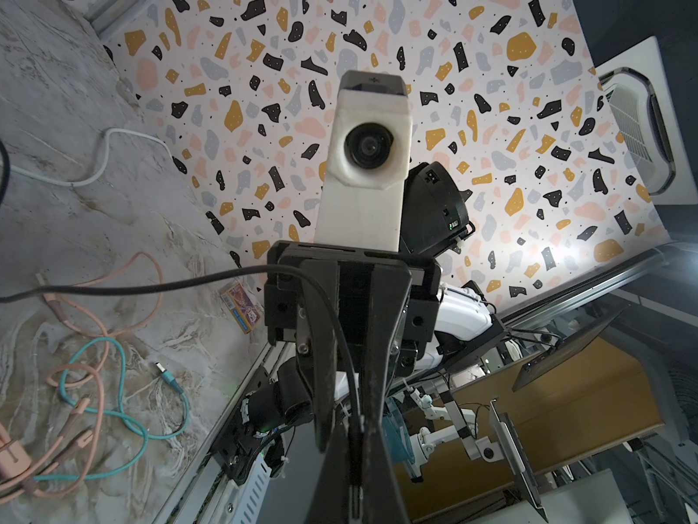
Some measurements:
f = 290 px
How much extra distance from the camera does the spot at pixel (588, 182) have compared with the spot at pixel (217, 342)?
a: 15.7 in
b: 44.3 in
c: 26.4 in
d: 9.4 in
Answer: d: 9.4 in
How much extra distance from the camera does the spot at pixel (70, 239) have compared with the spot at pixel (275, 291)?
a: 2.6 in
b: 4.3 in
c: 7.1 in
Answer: c: 7.1 in
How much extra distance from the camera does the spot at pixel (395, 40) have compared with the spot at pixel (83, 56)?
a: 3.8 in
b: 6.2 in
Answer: b: 6.2 in
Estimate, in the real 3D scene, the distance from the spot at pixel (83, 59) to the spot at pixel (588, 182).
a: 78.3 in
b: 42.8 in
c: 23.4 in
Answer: b: 42.8 in
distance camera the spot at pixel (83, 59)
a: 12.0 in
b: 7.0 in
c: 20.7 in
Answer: c: 20.7 in
